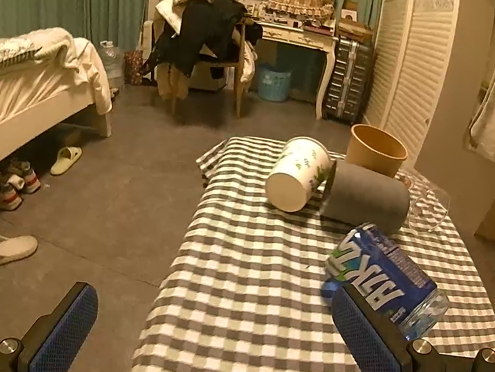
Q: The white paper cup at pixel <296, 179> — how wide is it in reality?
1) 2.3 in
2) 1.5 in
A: 1
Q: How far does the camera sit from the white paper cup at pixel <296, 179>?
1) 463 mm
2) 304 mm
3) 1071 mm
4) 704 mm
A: 2
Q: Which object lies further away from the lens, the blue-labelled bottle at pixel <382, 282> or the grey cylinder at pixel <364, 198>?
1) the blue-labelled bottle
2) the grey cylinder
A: 2
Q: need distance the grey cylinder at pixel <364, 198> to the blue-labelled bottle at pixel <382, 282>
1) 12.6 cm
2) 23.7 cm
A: 1
